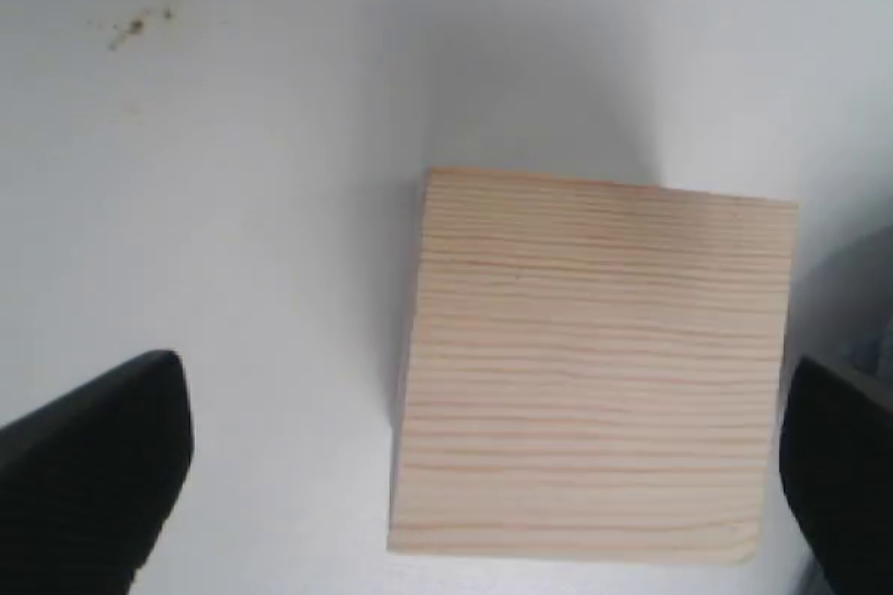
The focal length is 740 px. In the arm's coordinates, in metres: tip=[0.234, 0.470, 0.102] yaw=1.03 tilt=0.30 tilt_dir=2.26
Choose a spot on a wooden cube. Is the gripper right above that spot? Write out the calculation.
Wooden cube: at (592, 373)
Spot straight below the gripper: (470, 394)
Error right in the image ≈ 0.026 m
Error up in the image ≈ 0.004 m
Image right, in the arm's axes = (cos(yaw), sin(yaw)) = (cos(1.03), sin(1.03)) = (0.515, 0.857)
Image up, in the arm's axes = (-sin(yaw), cos(yaw)) = (-0.857, 0.515)
Move = error right × image right + error up × image up = 0.026 × (0.515, 0.857) + 0.004 × (-0.857, 0.515) = (0.010, 0.024) m
Target = tip + move = (0.234, 0.470) + (0.010, 0.024) = (0.244, 0.494) m
Distance to move = √(0.010² + 0.024²) = 0.026 m
Lined up (within 0.02 m)? 0.026 ≥ 0.02, so no
